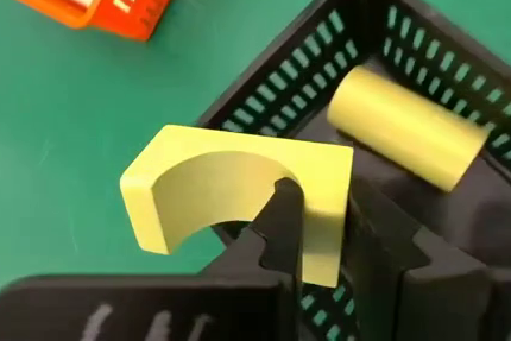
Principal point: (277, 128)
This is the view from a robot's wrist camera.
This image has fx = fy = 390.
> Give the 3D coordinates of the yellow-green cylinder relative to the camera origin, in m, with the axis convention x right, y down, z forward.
(0.051, 0.002, 0.151)
